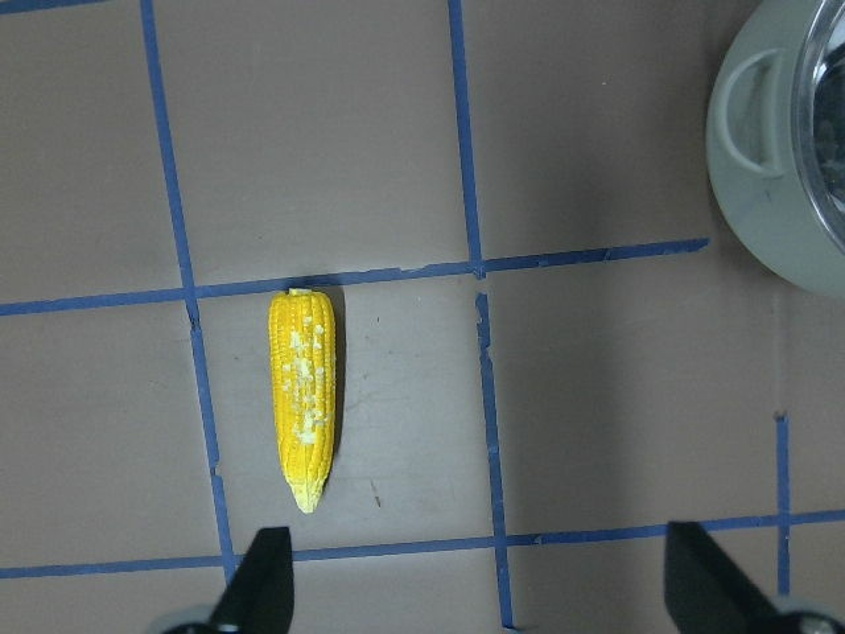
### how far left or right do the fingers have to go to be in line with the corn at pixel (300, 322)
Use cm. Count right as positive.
-11

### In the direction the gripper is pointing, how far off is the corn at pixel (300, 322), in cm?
30

